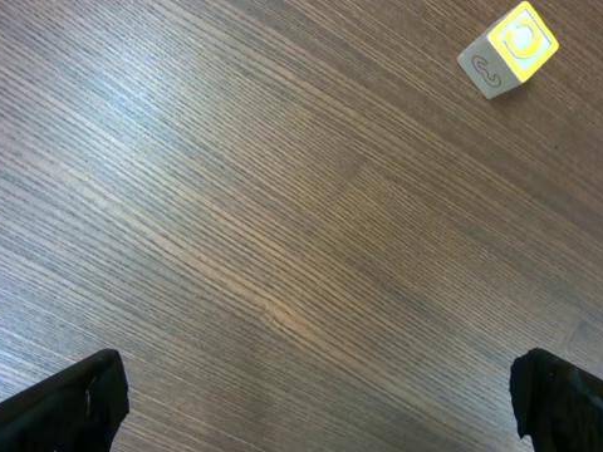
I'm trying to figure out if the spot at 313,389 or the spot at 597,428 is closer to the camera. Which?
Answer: the spot at 597,428
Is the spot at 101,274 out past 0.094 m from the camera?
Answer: yep
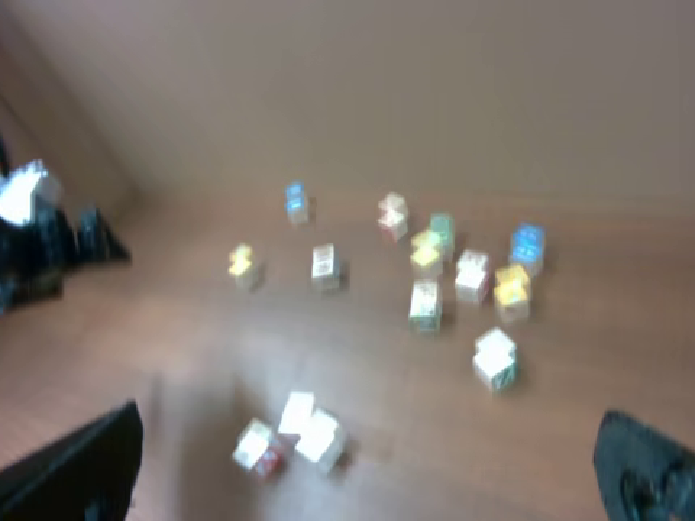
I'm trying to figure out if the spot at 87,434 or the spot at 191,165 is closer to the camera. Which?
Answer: the spot at 87,434
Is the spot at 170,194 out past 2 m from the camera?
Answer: nope
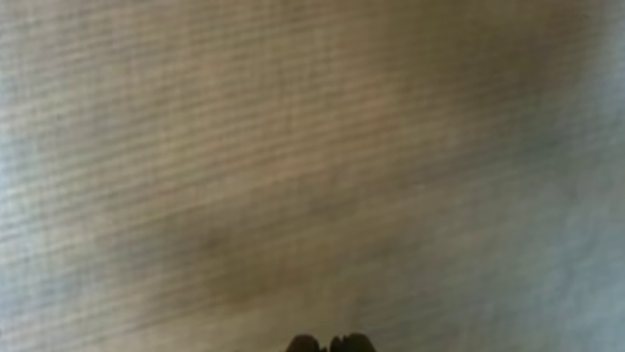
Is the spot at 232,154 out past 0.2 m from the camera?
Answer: nope
